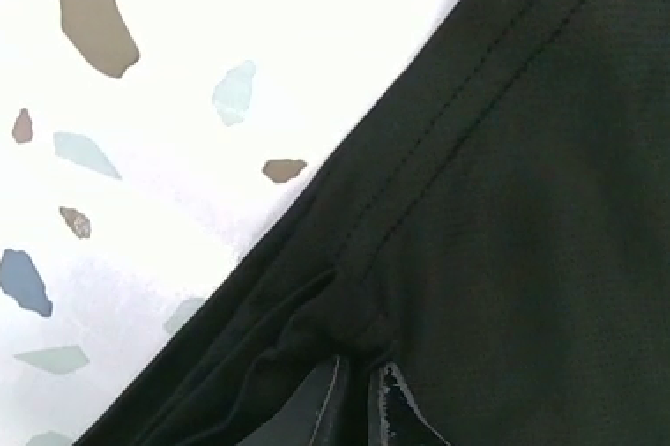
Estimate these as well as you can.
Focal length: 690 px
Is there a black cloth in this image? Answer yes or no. yes
